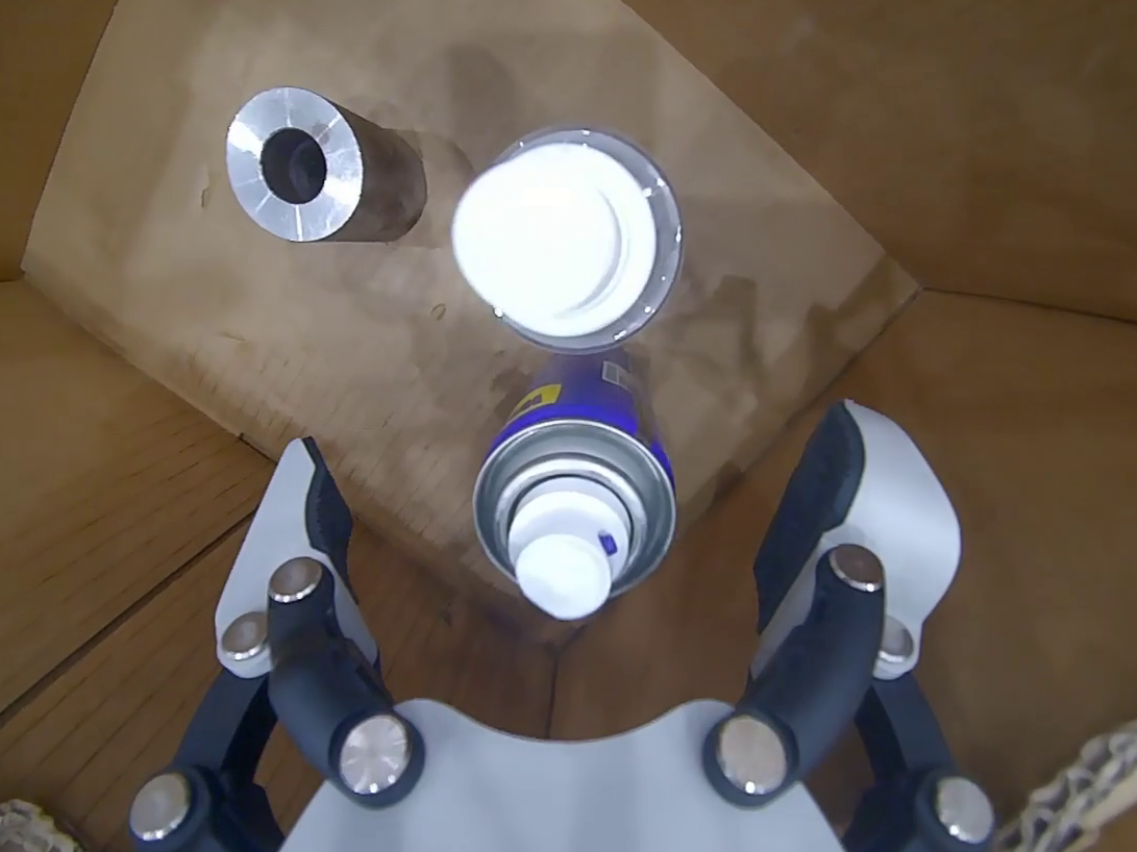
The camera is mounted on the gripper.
If a function returns true when its first argument is nearer the camera, does `check(the white cap @ (586, 233), the short metal cylinder @ (313, 172))` return true?
yes
When swapping the white cap @ (586, 233) and the short metal cylinder @ (313, 172), which object travels toward the right of the frame: the white cap @ (586, 233) or the short metal cylinder @ (313, 172)?
the short metal cylinder
Would moving the white cap @ (586, 233) rightward in the camera view bring it horizontally closer to the short metal cylinder @ (313, 172)?
no
In a re-render with exponential distance fog, which would show weaker contrast, the white cap @ (586, 233) or the short metal cylinder @ (313, 172)?
the short metal cylinder
